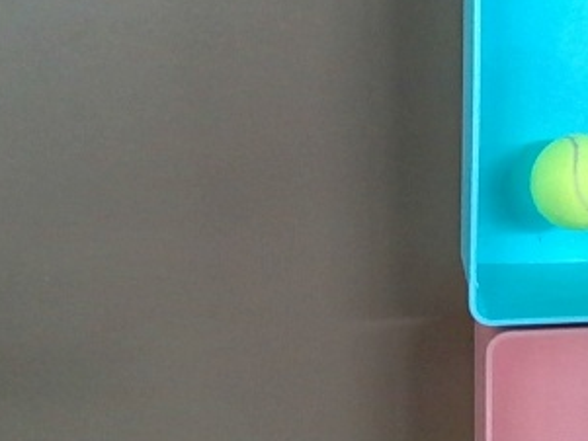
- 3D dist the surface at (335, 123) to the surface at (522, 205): 15.1 centimeters
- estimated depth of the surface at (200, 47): 53.5 centimeters
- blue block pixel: no blue block visible
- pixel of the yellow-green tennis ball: (581, 180)
